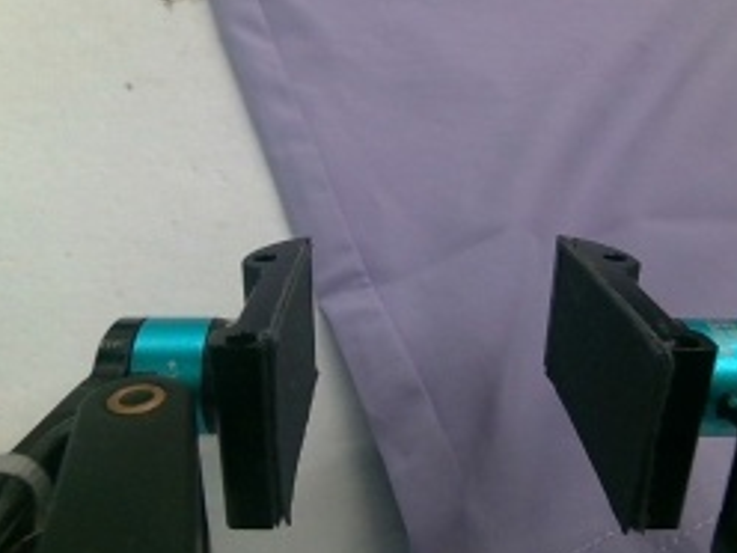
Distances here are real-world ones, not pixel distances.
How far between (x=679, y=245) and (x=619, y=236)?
0.016 metres

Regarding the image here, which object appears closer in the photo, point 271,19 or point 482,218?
point 482,218

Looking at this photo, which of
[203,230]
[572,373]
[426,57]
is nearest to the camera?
[572,373]

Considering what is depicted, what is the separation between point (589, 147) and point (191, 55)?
0.374 feet

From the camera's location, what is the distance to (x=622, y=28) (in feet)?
0.722

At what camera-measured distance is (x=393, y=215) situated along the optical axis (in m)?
0.154

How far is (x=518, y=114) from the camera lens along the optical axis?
0.184 m

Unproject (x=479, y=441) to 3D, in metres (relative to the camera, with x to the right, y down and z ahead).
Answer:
(0.020, 0.030, 0.116)

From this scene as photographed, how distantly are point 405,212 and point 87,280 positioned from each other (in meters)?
0.072

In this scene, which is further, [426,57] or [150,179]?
[426,57]

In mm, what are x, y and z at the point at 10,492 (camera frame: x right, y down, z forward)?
(-35, 21, 63)

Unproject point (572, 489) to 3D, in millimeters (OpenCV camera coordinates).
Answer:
(33, 34, 103)

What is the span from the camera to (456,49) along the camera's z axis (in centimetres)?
19.9

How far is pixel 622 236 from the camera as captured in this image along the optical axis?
0.160 metres

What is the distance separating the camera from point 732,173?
18.0 cm

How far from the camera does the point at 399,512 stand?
113mm

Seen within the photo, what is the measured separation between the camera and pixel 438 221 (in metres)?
0.155

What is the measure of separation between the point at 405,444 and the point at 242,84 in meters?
0.108

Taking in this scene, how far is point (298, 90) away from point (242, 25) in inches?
1.31

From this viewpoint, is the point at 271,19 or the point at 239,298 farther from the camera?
the point at 271,19

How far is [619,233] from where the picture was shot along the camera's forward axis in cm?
16.1

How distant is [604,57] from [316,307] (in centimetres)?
13.5

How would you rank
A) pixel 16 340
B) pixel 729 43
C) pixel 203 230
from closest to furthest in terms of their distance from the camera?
pixel 16 340, pixel 203 230, pixel 729 43
